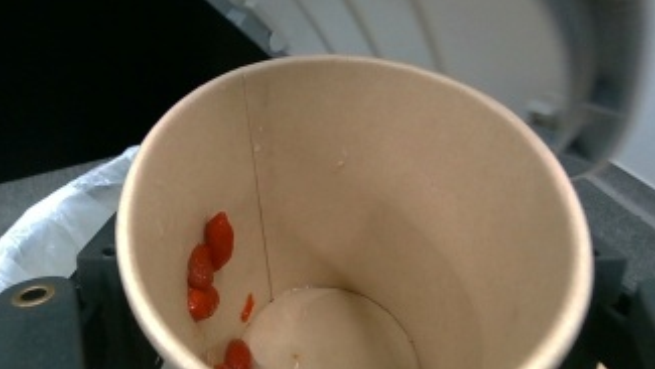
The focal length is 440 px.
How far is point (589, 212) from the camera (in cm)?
133.9
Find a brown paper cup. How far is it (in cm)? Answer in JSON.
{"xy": [387, 184], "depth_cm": 12.4}
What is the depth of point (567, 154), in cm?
13.9
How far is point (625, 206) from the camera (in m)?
1.349
